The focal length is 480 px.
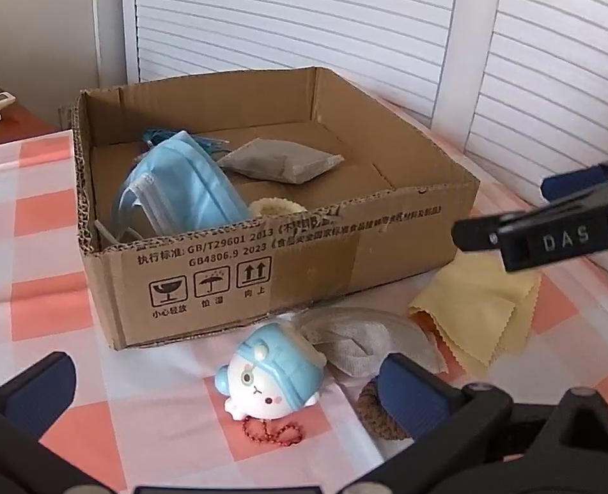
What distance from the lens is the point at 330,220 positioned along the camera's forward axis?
26.4 centimetres

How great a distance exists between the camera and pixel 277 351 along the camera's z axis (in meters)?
0.223

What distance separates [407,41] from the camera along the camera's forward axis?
1.884ft

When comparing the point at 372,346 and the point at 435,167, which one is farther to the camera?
the point at 435,167

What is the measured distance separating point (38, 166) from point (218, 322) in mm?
273

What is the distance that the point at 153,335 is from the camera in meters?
0.260

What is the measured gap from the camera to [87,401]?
234mm

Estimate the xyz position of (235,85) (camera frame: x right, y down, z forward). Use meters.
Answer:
(-0.065, -0.161, 0.451)

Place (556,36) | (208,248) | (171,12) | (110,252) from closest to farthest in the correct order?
1. (110,252)
2. (208,248)
3. (556,36)
4. (171,12)

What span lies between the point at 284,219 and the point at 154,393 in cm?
11.9

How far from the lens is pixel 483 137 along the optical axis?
1.740 feet

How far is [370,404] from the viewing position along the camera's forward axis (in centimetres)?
24.1

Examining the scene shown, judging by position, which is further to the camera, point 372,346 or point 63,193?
point 63,193

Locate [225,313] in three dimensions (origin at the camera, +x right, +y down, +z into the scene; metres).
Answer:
(-0.046, 0.039, 0.274)

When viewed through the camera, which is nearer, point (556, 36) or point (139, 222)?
point (139, 222)

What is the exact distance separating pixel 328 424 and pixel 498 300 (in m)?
0.154

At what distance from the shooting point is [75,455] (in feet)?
0.679

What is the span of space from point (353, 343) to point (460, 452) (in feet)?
0.594

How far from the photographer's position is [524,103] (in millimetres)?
478

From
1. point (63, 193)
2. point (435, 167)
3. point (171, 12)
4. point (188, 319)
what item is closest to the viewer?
point (188, 319)

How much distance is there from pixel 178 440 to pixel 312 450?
0.070 metres

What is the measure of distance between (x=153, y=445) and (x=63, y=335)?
0.319 ft

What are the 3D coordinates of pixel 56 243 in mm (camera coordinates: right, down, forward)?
(-187, -2, 327)
